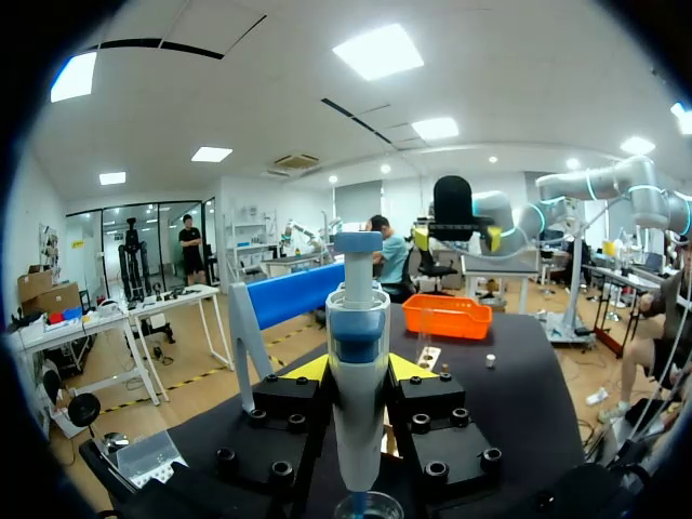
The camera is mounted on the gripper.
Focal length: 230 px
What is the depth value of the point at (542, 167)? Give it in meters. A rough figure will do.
It's roughly 3.39 meters from the lens.
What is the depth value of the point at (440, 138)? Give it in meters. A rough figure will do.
It's roughly 3.15 meters from the lens.
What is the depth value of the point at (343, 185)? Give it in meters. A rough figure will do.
It's roughly 6.18 meters from the lens.
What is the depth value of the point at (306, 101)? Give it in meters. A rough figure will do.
It's roughly 1.99 meters from the lens.
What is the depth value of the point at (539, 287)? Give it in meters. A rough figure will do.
It's roughly 3.53 meters from the lens.
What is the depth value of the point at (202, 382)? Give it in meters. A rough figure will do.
It's roughly 1.43 meters from the lens.
